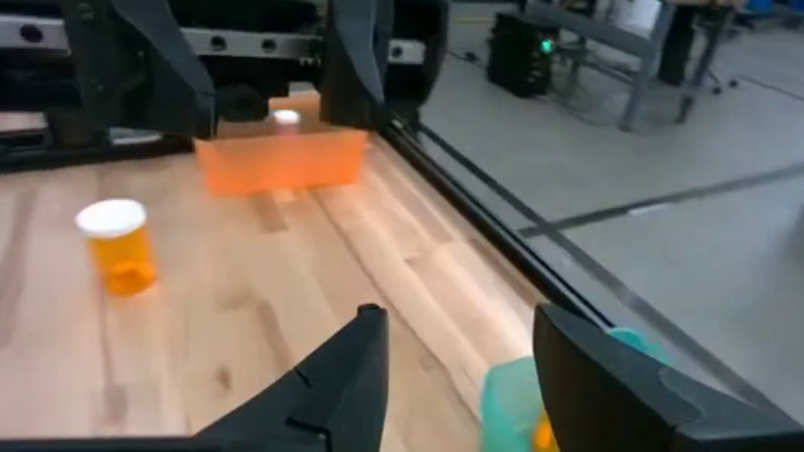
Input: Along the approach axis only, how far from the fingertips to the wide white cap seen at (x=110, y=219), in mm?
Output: About 265 mm.
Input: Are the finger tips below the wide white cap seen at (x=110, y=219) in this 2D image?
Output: Yes.
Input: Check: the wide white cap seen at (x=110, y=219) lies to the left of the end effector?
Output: Yes.
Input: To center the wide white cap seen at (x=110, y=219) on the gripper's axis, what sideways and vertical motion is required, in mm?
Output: Left 252 mm; down 58 mm.
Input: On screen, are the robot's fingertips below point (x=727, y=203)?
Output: Yes.
